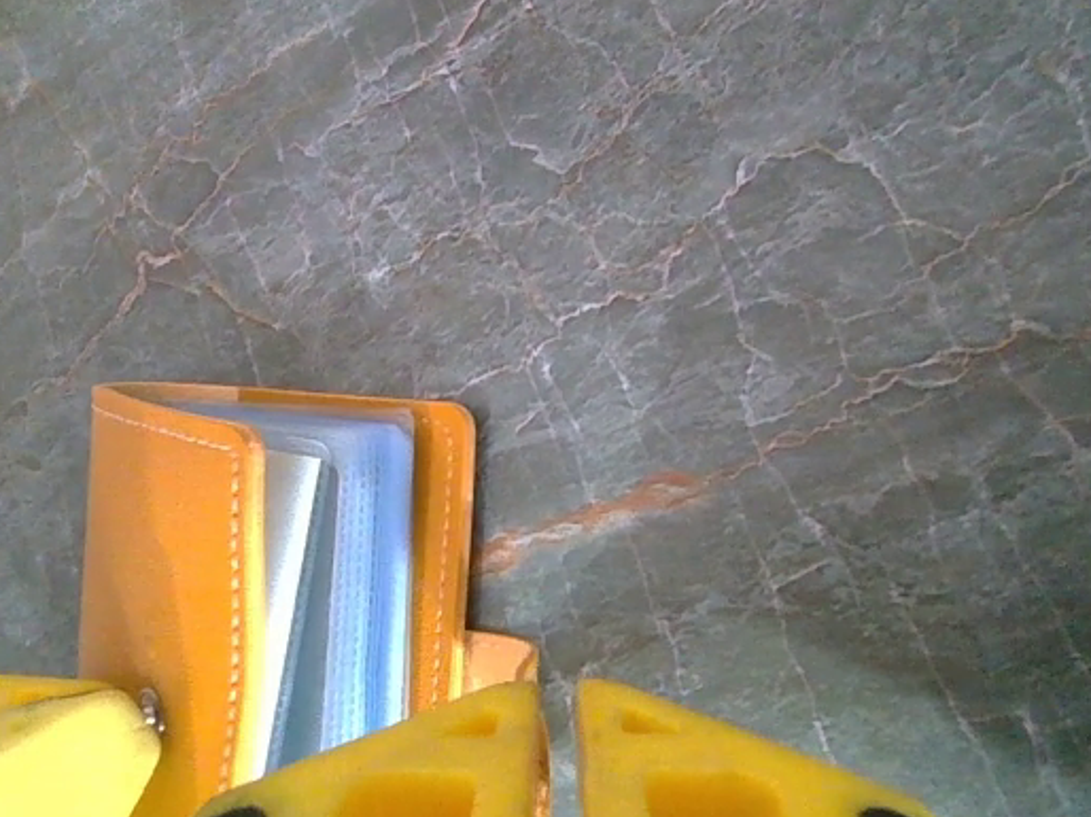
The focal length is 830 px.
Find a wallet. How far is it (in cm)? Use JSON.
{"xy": [279, 554], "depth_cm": 12.0}
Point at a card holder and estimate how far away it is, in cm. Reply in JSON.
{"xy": [175, 563], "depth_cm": 12.9}
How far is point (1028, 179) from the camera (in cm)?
10.7
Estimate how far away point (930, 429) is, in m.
0.113
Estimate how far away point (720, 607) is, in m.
0.126
